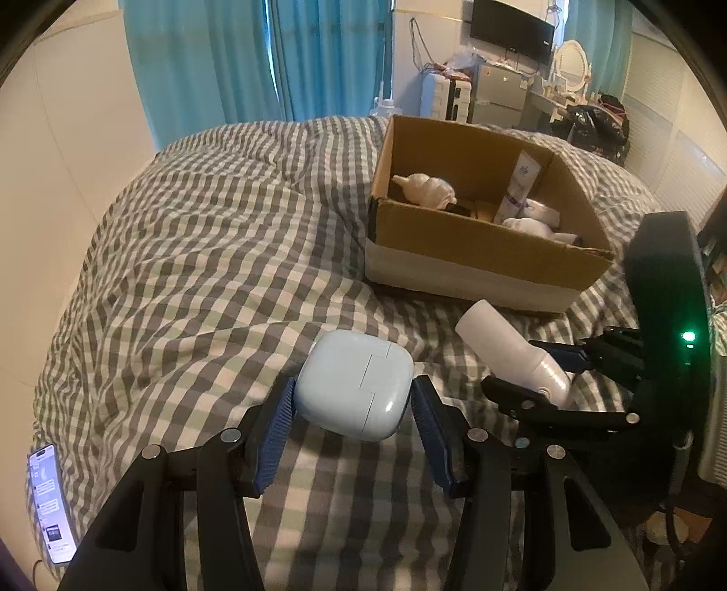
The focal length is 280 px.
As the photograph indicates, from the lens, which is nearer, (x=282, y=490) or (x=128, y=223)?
(x=282, y=490)

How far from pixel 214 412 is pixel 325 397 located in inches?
2.33

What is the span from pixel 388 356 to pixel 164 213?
26.6 cm

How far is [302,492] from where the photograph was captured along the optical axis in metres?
0.10

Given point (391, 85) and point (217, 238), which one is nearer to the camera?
point (217, 238)

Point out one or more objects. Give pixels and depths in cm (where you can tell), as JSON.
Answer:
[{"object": "lit phone", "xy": [50, 496]}, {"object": "open cardboard box", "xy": [473, 268], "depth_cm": 20.3}, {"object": "pale blue rounded case", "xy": [355, 384], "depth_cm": 10.9}, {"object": "white tube", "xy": [518, 182], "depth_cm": 23.1}]

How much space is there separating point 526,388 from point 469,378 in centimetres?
7.0

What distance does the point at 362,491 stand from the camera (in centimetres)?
10.8

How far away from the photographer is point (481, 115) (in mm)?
1451

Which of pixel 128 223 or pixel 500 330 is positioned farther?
pixel 128 223

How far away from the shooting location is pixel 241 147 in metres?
0.44

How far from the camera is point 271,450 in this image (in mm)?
78

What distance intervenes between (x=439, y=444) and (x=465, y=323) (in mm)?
124

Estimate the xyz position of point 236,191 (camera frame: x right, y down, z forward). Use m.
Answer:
(-0.136, -0.139, 0.283)

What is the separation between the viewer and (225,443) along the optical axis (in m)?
0.07

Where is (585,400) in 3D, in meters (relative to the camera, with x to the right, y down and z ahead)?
(0.201, 0.077, 0.171)

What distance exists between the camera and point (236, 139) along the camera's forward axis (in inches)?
18.02

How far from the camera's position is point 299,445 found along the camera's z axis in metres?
0.12
